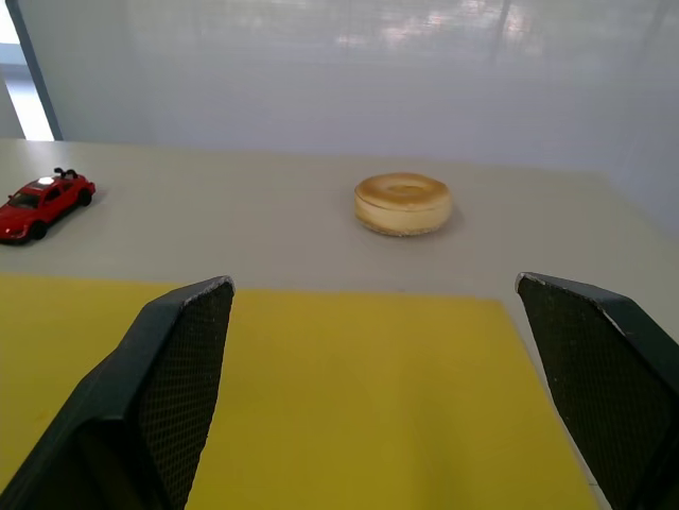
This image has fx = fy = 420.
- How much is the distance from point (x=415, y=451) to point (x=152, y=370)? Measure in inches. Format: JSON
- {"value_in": 6.8}
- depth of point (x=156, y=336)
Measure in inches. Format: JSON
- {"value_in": 2.6}
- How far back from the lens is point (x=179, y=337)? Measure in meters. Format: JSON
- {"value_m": 0.070}
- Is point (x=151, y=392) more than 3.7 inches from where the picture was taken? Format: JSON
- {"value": false}
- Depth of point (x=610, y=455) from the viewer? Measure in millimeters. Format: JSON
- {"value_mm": 69}
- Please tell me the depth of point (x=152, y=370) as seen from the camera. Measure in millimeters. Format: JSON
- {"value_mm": 61}
